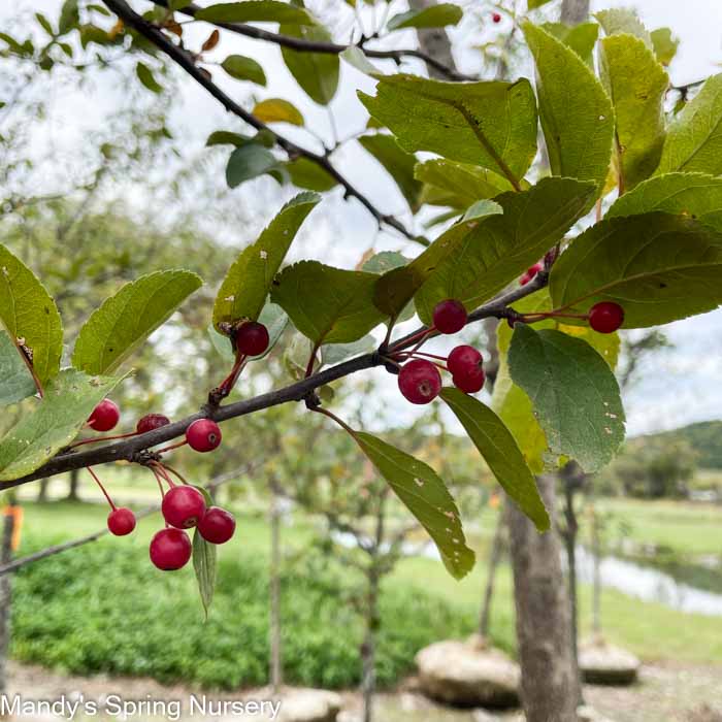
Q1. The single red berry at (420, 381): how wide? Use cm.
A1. 1.2 cm.

